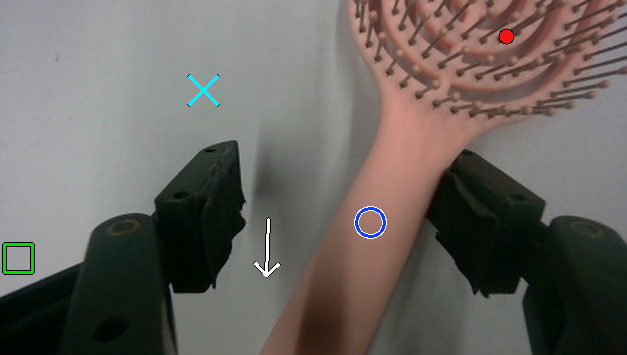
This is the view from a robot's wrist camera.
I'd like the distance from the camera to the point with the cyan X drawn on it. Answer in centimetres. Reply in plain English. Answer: The point with the cyan X drawn on it is at a depth of 11.2 centimetres.
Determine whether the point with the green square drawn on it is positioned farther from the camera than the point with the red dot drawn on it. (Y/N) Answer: Y.
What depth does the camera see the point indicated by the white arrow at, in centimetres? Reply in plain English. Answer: The range from the camera to the point indicated by the white arrow is 11.8 centimetres.
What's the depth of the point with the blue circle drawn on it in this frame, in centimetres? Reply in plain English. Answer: From the lens, the point with the blue circle drawn on it is about 8.1 centimetres away.
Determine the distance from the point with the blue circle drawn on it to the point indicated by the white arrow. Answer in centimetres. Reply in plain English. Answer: The straight-line distance between the point with the blue circle drawn on it and the point indicated by the white arrow is 5.5 centimetres.
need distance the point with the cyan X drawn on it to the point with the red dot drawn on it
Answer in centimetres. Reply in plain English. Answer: A straight line from the point with the cyan X drawn on it to the point with the red dot drawn on it would be 9.2 centimetres long.
